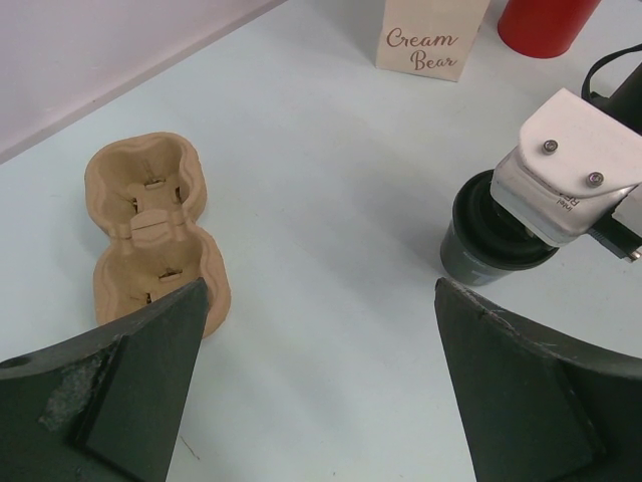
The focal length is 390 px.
The takeout coffee @ (477, 245) is to the right of the end effector, true? -> yes
